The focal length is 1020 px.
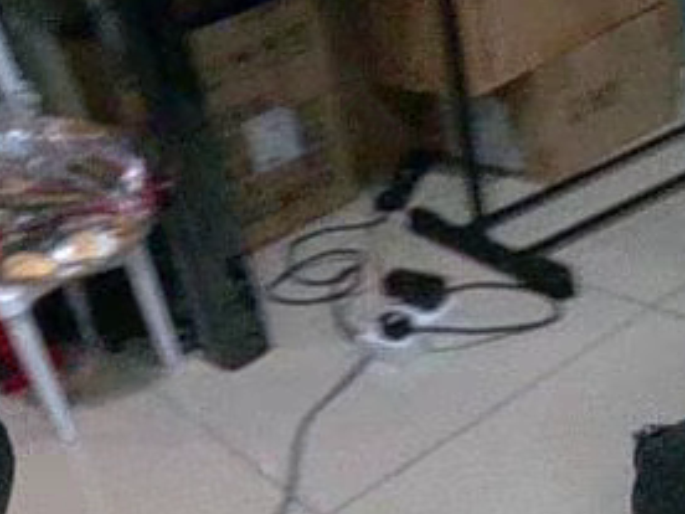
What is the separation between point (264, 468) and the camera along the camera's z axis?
4.040 ft

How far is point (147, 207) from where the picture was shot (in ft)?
4.34

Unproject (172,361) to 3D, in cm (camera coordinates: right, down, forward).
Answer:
(-24.9, 15.2, 147.9)

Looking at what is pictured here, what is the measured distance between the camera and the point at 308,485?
46.69 inches

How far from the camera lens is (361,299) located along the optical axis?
5.057 feet

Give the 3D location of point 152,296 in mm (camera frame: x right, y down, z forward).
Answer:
(-267, 55, 1427)

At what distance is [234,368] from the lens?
1.45 meters

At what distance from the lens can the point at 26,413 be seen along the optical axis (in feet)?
4.77

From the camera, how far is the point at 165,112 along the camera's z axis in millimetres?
1303

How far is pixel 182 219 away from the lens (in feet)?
4.45

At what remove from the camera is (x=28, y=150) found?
120.1cm

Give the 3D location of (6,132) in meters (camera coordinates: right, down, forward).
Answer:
(-0.391, -0.145, 1.178)
